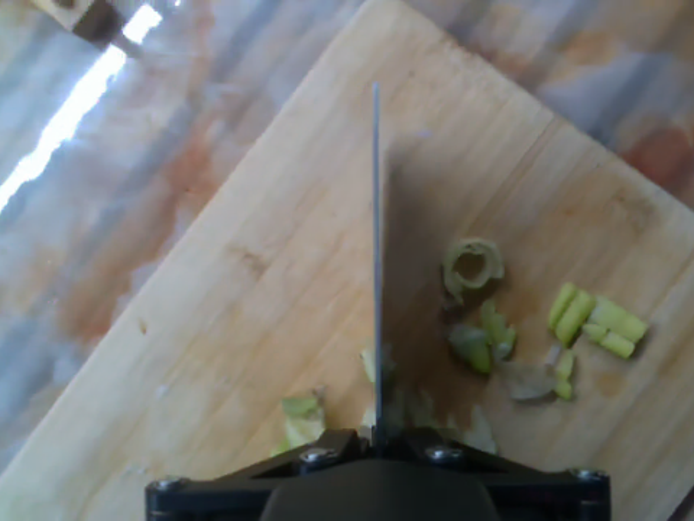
Point (349, 154) has a depth from the camera of 28.2 cm.
The z-distance from the camera to point (671, 187) is 28.1 cm.
Along the camera's viewing axis, point (0, 167) is 32.1 cm out.
The distance between the lens and point (688, 348) is 26.4 cm.
In this image, the depth of point (97, 437) is roughly 29.6 cm.
The real-world distance between point (97, 437) and point (688, 348) is approximately 25.6 cm.
Point (44, 436) lies at roughly 29.9 cm from the camera.
